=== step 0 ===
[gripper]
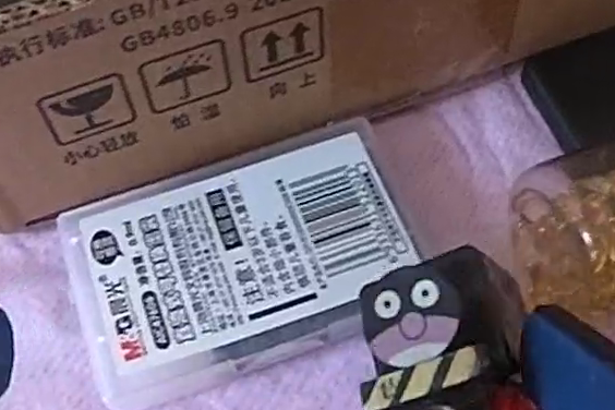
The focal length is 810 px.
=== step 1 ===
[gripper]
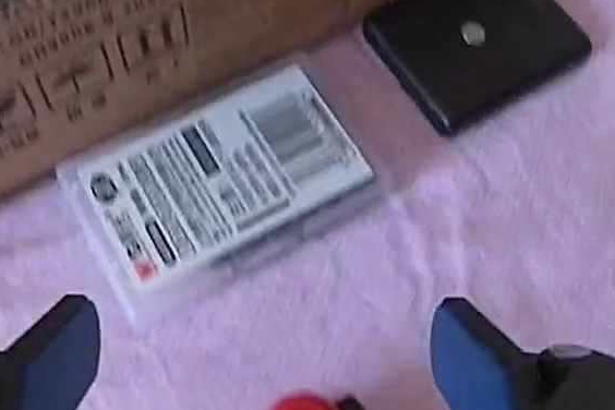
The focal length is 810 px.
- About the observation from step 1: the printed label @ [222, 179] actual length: 8 cm
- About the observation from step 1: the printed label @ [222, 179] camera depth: 24 cm
